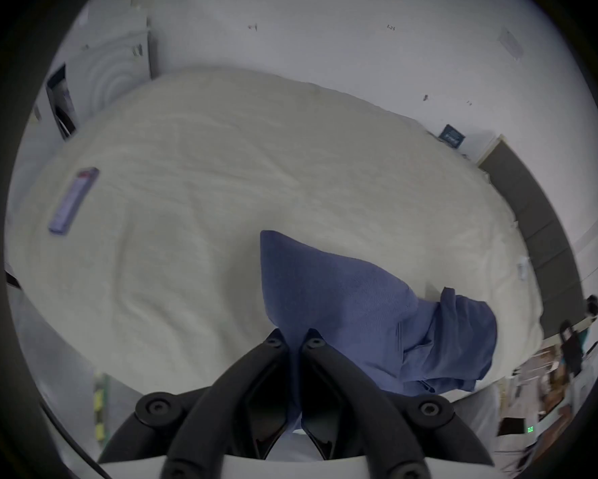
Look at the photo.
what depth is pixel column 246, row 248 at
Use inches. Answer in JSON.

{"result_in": 9.6}

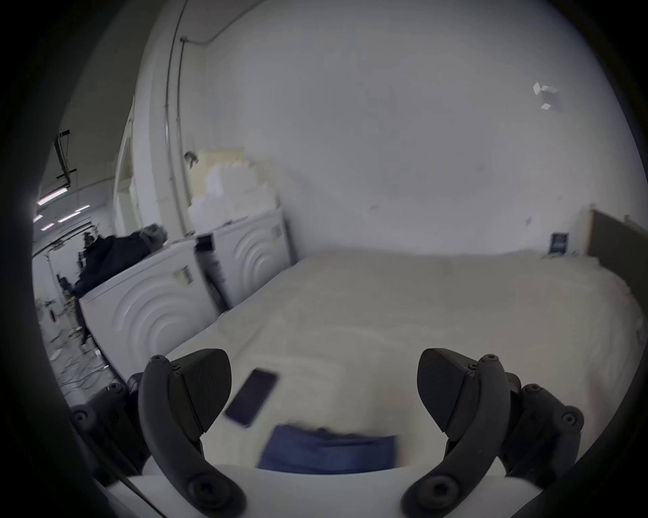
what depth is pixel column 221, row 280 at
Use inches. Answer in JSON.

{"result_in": 33.7}

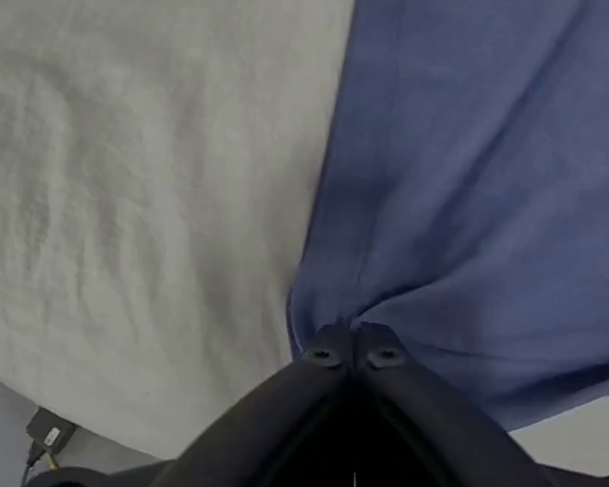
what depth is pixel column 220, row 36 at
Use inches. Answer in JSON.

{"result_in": 6.9}

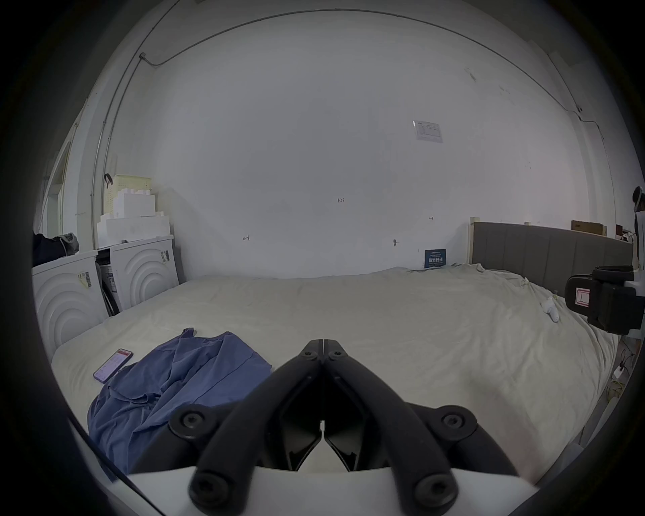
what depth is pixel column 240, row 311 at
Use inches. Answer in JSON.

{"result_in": 26.3}

